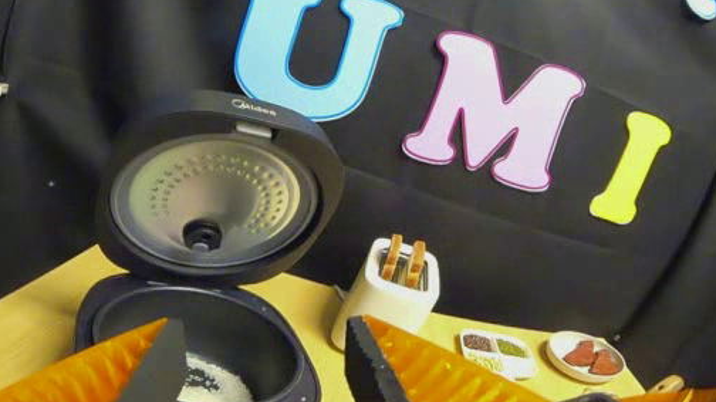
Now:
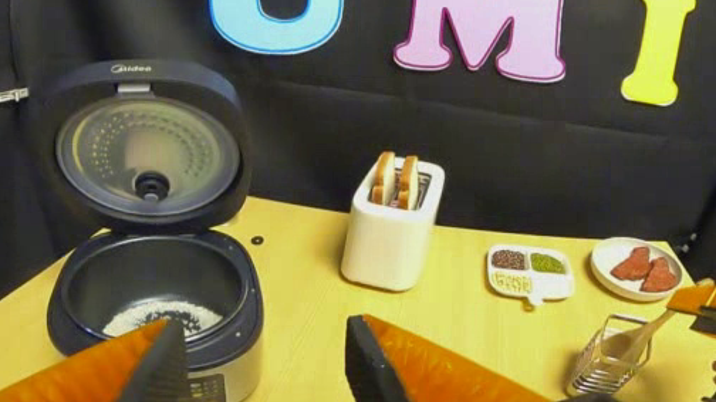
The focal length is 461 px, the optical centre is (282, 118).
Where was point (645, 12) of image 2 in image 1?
[627, 140]
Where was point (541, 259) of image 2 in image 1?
[505, 344]
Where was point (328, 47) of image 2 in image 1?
[343, 122]
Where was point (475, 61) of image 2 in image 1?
[474, 162]
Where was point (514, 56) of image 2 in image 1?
[510, 163]
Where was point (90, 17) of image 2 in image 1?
[101, 28]
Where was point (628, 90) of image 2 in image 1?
[596, 207]
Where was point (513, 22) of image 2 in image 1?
[517, 132]
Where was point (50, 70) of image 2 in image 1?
[38, 72]
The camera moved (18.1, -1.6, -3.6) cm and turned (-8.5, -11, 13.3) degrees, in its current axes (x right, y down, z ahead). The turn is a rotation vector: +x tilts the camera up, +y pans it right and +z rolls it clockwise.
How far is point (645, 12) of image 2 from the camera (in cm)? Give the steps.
Match in image 1: (627, 140)
Lens distortion: too large to triangulate
Depth ≈ 68.8 cm
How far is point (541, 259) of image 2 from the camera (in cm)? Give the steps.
Match in image 1: (505, 344)
Lens distortion: too large to triangulate
Depth ≈ 68.9 cm
